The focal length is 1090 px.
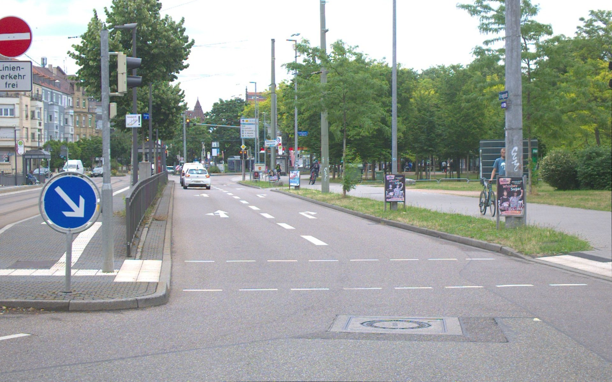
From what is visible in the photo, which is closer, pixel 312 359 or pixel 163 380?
pixel 163 380

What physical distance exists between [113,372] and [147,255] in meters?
10.0

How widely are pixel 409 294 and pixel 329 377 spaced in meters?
5.50

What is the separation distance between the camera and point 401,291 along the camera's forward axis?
1373 centimetres

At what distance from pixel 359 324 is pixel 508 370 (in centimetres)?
253

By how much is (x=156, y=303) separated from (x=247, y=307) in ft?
3.29

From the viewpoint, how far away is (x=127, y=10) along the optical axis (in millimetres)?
29096

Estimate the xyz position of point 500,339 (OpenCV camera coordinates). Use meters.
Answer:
(1.80, 1.39, 9.98)

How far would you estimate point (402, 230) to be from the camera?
26.3 meters

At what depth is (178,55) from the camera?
1136 inches

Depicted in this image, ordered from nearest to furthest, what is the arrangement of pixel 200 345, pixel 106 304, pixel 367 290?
pixel 200 345
pixel 106 304
pixel 367 290

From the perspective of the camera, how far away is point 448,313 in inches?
463

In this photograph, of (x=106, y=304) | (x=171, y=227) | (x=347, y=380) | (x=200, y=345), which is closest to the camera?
(x=347, y=380)

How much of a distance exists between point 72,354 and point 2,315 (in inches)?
96.2

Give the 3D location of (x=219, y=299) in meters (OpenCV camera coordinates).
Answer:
(-0.99, 1.31, 12.76)

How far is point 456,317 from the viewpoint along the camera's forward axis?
1143 cm

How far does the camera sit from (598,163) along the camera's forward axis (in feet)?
165

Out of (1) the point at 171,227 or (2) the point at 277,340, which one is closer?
(2) the point at 277,340

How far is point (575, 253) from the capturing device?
18.7 meters

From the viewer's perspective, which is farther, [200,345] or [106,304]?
[106,304]

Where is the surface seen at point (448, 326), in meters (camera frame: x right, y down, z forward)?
(1.45, 1.39, 10.93)

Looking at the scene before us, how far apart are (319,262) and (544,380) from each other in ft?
32.3

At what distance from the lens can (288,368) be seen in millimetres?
8387
